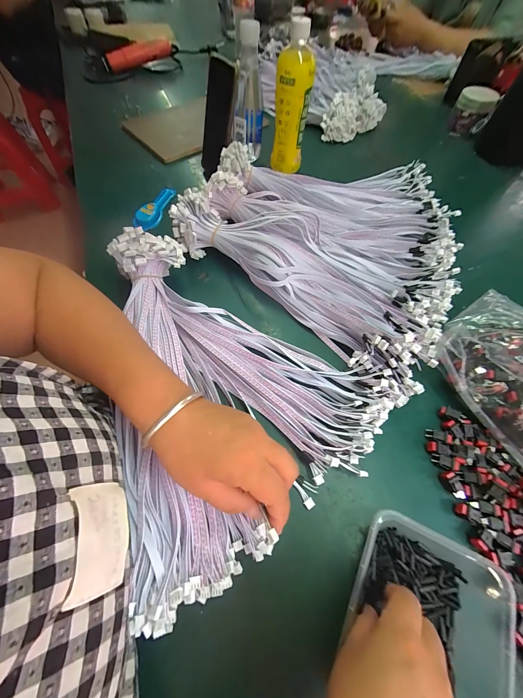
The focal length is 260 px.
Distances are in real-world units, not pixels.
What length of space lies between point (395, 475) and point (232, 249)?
36.4 centimetres

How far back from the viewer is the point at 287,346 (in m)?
0.35

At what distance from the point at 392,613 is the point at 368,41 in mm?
1421

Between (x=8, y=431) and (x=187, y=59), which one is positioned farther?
(x=187, y=59)

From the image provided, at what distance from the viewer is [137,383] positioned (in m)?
0.20

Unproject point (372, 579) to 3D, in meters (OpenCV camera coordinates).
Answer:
(0.097, 0.202, 0.227)

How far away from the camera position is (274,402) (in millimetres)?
301

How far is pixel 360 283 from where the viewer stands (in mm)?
378

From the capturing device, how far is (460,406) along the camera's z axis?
1.048 feet

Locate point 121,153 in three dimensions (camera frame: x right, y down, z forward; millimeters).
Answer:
(-394, -552, 730)

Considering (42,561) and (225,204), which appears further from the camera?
(225,204)

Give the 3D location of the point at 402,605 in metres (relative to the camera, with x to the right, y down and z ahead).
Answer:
(0.104, 0.189, 0.190)

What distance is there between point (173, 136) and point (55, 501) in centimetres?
81.1

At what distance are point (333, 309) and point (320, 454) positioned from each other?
0.19m

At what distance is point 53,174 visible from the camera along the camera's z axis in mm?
1720

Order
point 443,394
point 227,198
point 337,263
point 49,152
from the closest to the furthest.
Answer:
1. point 443,394
2. point 337,263
3. point 227,198
4. point 49,152

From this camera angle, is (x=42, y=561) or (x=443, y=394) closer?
(x=42, y=561)

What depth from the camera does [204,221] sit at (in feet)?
1.29

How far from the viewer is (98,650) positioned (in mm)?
135

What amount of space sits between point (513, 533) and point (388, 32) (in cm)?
122.0

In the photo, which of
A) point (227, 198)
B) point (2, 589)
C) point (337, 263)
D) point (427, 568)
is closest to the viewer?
point (2, 589)

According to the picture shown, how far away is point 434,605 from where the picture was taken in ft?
0.74

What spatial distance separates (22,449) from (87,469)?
3.7cm
